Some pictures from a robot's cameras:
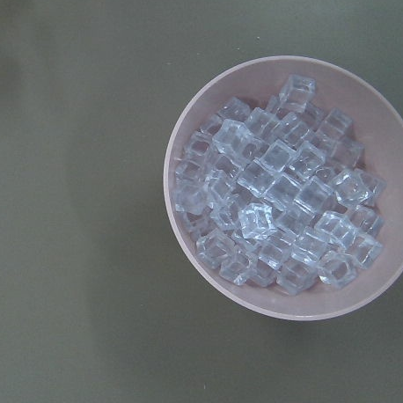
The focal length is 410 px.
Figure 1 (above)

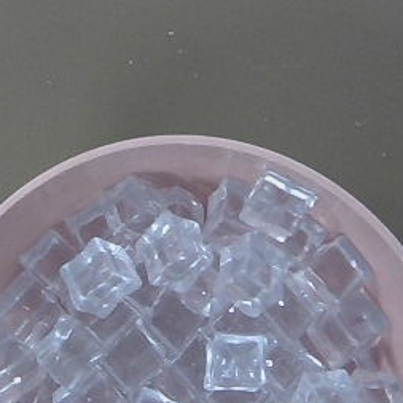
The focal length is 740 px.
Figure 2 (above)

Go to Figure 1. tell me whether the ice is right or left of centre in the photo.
Right
